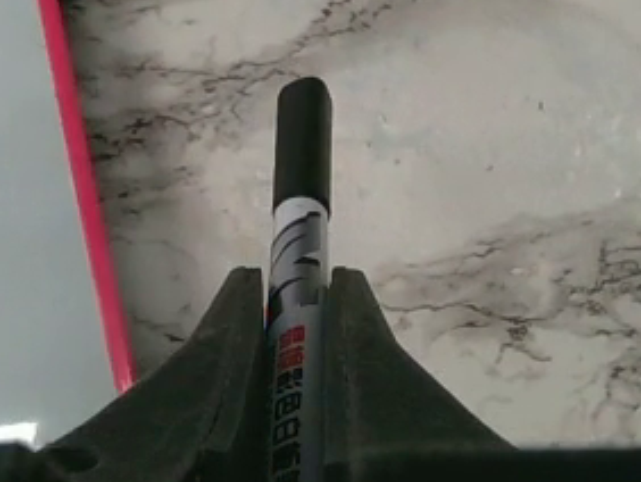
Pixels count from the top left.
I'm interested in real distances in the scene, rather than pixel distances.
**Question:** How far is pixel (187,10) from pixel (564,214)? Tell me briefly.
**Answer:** About 0.137 m.

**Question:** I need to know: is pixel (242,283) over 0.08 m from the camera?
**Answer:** Yes

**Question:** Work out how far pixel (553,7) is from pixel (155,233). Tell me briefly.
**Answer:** Close to 0.143 m.

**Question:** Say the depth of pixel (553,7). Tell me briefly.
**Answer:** Maybe 0.262 m.

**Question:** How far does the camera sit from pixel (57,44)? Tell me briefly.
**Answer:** Roughly 0.263 m from the viewpoint.

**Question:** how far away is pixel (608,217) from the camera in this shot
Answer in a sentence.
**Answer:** The depth is 0.259 m.

